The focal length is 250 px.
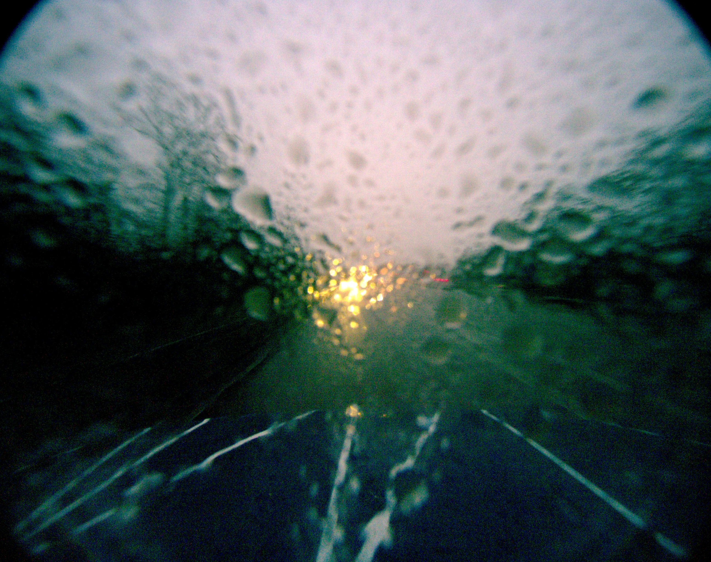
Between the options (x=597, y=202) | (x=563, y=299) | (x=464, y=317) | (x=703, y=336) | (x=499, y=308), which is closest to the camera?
(x=703, y=336)

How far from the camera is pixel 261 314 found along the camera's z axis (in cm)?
1408

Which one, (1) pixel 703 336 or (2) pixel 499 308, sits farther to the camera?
(2) pixel 499 308

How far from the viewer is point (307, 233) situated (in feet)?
213

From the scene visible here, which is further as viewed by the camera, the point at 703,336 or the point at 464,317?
the point at 464,317

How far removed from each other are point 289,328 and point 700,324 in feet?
30.6

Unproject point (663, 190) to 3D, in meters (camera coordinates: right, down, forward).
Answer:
(39.04, -11.83, 31.80)

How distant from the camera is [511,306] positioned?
47.6 feet

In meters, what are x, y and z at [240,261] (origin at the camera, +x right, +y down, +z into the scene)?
(-10.95, -2.08, 23.57)

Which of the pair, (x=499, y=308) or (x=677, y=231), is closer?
(x=499, y=308)

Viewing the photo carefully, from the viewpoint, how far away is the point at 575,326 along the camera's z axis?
28.0ft

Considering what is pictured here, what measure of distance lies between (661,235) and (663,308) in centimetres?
3364

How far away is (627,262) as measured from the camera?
29.9 meters

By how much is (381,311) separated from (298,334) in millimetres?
5853

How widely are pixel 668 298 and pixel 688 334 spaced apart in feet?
2.52

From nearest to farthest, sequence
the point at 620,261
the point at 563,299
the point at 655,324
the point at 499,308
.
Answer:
the point at 655,324
the point at 499,308
the point at 563,299
the point at 620,261

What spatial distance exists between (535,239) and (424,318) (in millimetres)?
47995

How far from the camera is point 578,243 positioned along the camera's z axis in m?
40.6

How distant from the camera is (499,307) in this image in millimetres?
14175

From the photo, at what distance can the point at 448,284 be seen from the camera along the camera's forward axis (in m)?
39.4

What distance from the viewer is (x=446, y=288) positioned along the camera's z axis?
4144cm

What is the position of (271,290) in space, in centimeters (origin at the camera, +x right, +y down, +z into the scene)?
(-994, 75, 2922)

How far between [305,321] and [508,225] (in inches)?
2960
